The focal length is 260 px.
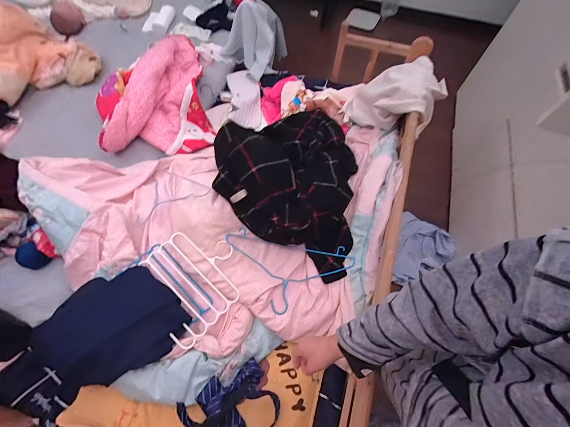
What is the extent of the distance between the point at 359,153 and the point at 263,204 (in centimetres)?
60.1

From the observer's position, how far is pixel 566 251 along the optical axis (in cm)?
21.6

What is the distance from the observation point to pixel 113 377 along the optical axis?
0.691 meters

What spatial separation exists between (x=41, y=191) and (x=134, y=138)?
40.8 centimetres

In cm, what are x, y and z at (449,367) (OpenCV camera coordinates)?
(25.0, 23.5, 40.2)

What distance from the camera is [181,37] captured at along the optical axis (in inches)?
57.81

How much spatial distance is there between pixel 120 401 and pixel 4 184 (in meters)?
0.877

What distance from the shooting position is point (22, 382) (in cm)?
75.4

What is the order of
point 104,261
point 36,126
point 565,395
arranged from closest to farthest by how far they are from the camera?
point 565,395 < point 104,261 < point 36,126

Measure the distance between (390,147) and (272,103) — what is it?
661 millimetres

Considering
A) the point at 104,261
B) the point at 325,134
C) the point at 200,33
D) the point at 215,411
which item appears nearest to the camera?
the point at 215,411

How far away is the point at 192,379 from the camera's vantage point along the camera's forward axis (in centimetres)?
71.0

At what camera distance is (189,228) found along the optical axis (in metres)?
0.819

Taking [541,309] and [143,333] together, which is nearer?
[541,309]

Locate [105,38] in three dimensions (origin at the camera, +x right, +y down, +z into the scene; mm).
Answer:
(-1095, -1070, 1606)

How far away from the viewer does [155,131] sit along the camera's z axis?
1.128 metres

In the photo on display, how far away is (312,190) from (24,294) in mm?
973

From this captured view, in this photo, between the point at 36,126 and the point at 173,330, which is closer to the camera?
the point at 173,330

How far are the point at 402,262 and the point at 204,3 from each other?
6.259 ft

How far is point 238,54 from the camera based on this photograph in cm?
143.1

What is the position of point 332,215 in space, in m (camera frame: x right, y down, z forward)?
(0.152, 0.006, 0.832)

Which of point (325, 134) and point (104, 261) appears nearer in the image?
point (104, 261)

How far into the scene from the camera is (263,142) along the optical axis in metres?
0.763
